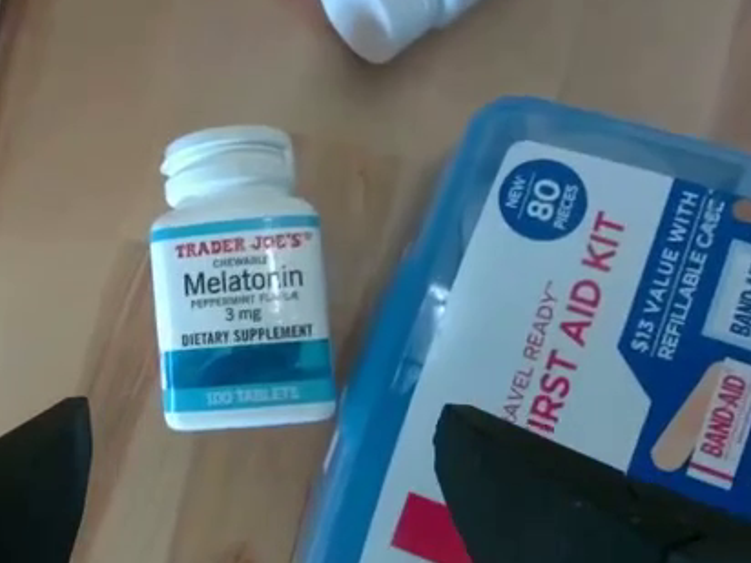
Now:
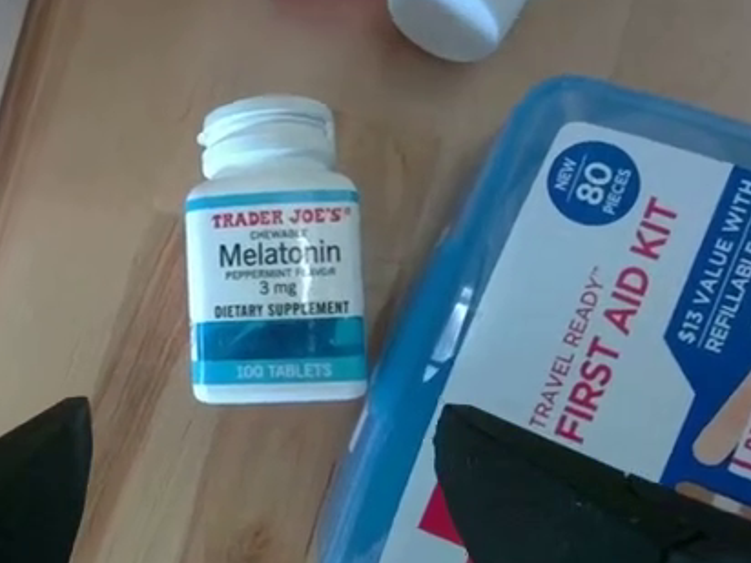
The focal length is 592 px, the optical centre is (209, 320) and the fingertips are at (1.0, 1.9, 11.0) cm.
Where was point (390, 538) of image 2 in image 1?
[364, 556]
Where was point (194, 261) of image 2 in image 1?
[160, 291]
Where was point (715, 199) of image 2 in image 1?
[659, 211]
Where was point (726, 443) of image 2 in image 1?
[683, 448]
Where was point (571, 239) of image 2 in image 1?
[524, 254]
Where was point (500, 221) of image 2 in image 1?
[457, 239]
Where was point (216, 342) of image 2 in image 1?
[185, 370]
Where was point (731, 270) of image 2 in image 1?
[679, 279]
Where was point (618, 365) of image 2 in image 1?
[576, 376]
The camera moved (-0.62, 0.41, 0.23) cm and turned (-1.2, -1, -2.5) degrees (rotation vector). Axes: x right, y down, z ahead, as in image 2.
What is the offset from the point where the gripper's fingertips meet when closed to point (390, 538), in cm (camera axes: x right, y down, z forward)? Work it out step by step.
In image 1: (364, 556)
Lens distortion: small
Corrected for the turn = (364, 556) rotated by (1.2, 1, 2.5) degrees = (364, 550)
Parallax in x = 364 - 390 = -26 px
Pixels from centre = 364 - 209 = 155 px
Depth = (focal length * move right - pixels from centre * move ahead) / parallax = (592 * (-0.62) - 155 * 0.23) / (-26) = (-367.04 - 35.65) / (-26) = -402.69 / (-26) = 15.5 cm
Right of the camera = (x - centre x) * depth / focal length = (390 - 209) * 15.5 / 592 = 4.7 cm
Down from the camera = (y - centre y) * depth / focal length = (538 - 320) * 15.5 / 592 = 5.7 cm
From the fingertips = (right, down, depth) - fingertips = (4.7, 5.7, 15.5) - (1.0, 1.9, 11.0) = (3.7, 3.8, 4.5) cm
If I closed now, would that point be between the fingertips? no
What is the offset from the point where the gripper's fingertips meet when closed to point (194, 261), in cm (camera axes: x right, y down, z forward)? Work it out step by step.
In image 1: (160, 291)
Lens distortion: small
Corrected for the turn = (160, 291) rotated by (1.2, 1, 2.5) degrees = (172, 277)
Parallax in x = 172 - 194 = -22 px
Pixels from centre = 172 - 209 = -37 px
Depth = (focal length * move right - pixels from centre * move ahead) / parallax = (592 * (-0.62) - (-37) * 0.23) / (-22) = (-367.04 - (-8.51)) / (-22) = -358.53 / (-22) = 16.3 cm
Right of the camera = (x - centre x) * depth / focal length = (194 - 209) * 16.3 / 592 = -0.4 cm
Down from the camera = (y - centre y) * depth / focal length = (261 - 320) * 16.3 / 592 = -1.6 cm
From the fingertips = (right, down, depth) - fingertips = (-0.4, -1.6, 16.3) - (1.0, 1.9, 11.0) = (-1.4, -3.5, 5.3) cm
If I closed now, would that point be between the fingertips? no
